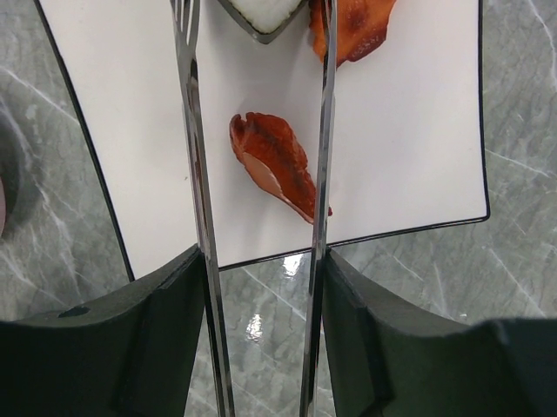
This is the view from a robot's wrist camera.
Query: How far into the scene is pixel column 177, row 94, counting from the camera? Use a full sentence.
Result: The camera sees pixel column 177, row 94 at a depth of 179 mm.
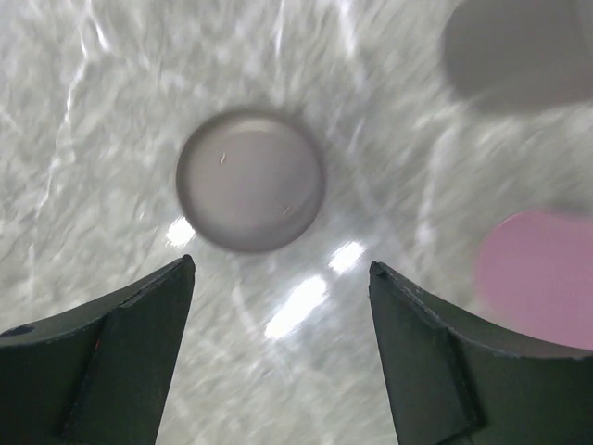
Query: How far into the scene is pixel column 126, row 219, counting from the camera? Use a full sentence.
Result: The camera sees pixel column 126, row 219 at a depth of 293 mm.
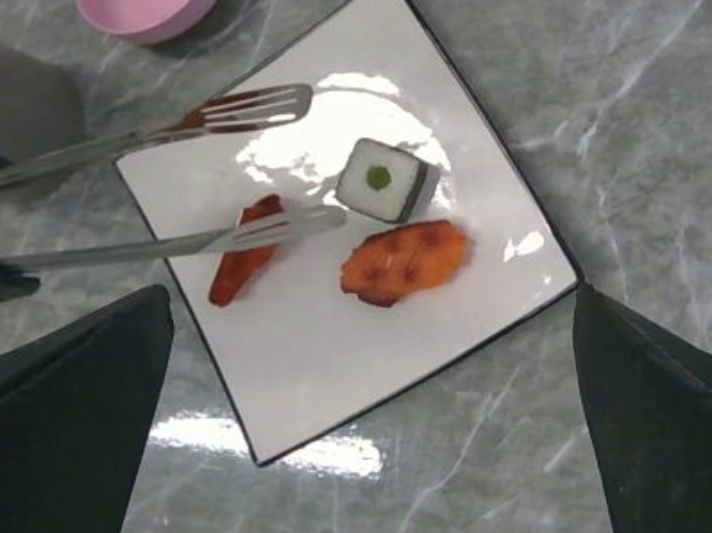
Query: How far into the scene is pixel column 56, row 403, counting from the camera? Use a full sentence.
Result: The camera sees pixel column 56, row 403 at a depth of 104 mm.
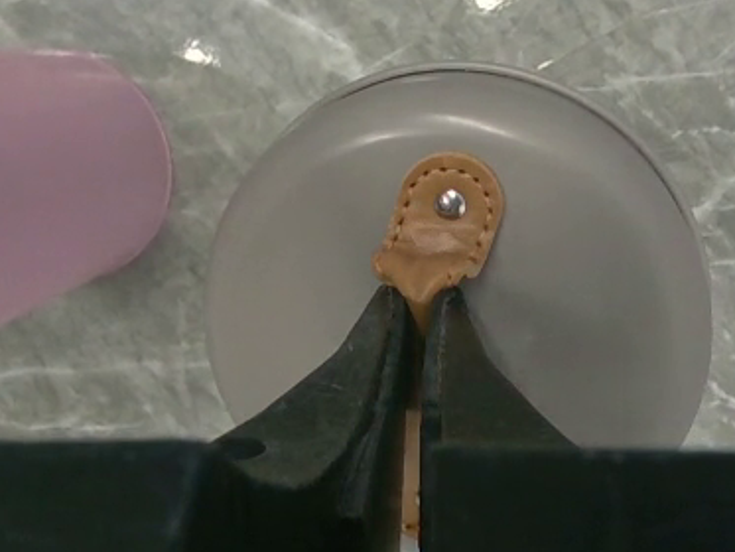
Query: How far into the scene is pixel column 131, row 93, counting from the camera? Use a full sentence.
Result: The camera sees pixel column 131, row 93 at a depth of 344 mm.
